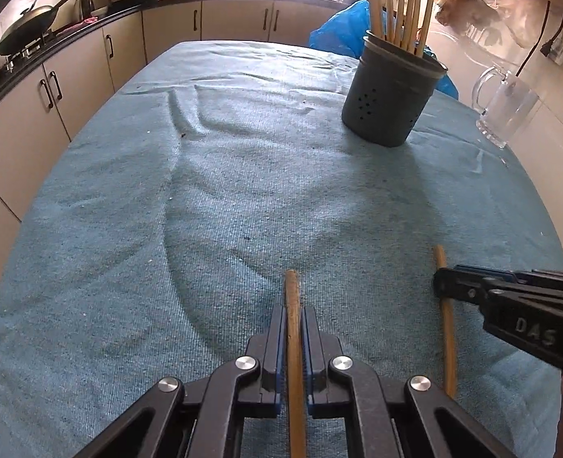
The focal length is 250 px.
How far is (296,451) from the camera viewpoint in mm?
84

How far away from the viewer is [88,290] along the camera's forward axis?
11.4 centimetres

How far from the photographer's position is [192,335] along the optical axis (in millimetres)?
113

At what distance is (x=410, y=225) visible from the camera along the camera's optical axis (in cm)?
17.4

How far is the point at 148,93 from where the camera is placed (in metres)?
0.234

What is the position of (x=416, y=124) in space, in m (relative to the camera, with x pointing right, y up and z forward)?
(0.173, 0.139, 0.272)

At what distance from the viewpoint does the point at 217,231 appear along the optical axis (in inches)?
5.83

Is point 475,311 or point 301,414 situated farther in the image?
point 475,311

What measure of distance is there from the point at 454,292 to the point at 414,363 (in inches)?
1.96

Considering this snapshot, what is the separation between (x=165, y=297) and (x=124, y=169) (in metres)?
0.113

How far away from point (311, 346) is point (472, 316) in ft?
0.461

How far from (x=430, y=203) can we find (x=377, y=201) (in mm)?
58

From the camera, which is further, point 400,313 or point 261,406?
point 400,313

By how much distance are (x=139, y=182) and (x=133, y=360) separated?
120 millimetres

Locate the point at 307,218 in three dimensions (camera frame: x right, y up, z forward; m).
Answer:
(0.017, 0.007, 0.162)

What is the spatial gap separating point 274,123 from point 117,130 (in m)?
0.155

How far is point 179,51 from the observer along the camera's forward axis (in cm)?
32.3

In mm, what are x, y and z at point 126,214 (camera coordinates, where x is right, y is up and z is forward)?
(-104, 12, 146)

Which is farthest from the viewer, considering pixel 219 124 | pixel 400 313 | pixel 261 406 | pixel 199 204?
pixel 219 124

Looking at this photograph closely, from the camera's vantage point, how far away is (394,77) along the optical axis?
166mm

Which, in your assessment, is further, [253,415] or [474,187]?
[474,187]

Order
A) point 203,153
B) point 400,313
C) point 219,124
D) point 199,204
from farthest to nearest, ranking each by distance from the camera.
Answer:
point 219,124 > point 203,153 > point 199,204 > point 400,313

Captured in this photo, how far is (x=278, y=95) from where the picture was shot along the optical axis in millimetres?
250
